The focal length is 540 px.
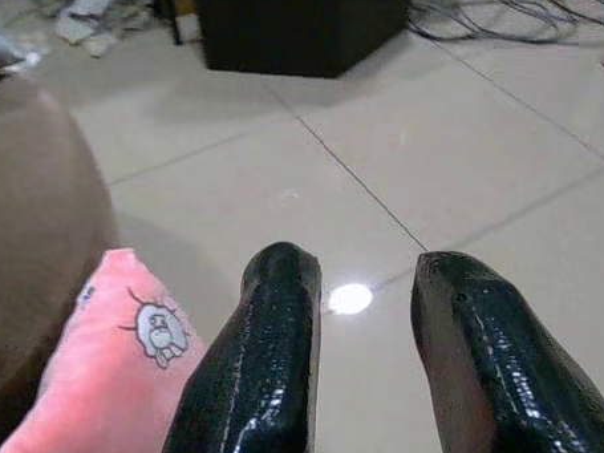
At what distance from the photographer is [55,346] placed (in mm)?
582

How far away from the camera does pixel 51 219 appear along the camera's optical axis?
646 mm

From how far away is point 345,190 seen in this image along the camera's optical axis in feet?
3.768

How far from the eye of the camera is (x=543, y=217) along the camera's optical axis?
106.9 centimetres

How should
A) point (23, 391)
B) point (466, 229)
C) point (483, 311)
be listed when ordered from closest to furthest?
point (483, 311) < point (23, 391) < point (466, 229)

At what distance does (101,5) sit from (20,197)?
1106 millimetres

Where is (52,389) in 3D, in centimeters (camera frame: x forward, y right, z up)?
(50.8, -23.0, -15.1)

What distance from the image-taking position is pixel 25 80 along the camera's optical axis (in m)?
0.852

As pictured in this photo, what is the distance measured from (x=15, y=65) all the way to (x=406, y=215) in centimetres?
74.1

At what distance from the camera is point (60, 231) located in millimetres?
644

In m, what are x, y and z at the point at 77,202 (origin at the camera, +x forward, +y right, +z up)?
(0.691, -0.283, 0.030)

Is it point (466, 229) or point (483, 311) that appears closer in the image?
point (483, 311)

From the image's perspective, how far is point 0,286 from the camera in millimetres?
580

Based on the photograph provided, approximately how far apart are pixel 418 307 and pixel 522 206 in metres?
1.086

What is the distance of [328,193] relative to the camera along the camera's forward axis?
114.5 cm

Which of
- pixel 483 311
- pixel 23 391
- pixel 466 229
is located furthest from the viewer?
pixel 466 229

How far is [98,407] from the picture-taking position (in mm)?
517

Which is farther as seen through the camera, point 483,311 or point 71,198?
point 71,198

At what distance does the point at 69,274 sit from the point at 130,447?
208 millimetres

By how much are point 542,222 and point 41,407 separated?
92.8 cm

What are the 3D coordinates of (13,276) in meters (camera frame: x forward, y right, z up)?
(0.590, -0.308, -0.054)

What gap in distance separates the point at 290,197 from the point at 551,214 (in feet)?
1.764
